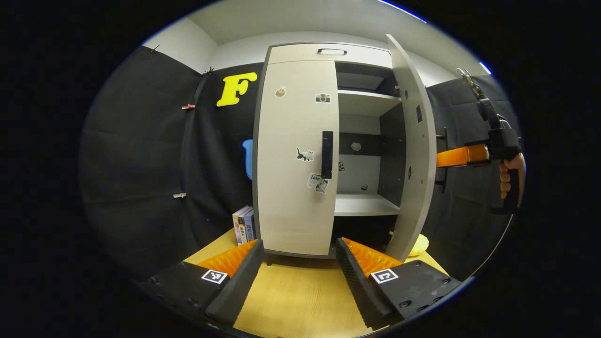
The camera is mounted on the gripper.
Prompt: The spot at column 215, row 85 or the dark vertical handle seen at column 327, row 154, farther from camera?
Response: It would be the spot at column 215, row 85.

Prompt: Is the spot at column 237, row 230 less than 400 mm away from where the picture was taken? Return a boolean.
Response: False

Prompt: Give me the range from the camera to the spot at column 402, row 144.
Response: It's about 447 mm away.

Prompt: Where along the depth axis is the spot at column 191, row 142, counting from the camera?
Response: Depth: 873 mm.

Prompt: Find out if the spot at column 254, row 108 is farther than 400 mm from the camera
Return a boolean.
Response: True

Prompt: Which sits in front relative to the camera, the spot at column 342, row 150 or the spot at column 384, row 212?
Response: It looks like the spot at column 384, row 212 is nearer.

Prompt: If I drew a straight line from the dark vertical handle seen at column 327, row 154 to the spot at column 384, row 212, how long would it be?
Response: My estimate is 312 mm.

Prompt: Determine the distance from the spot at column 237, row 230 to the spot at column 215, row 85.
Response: approx 1167 mm

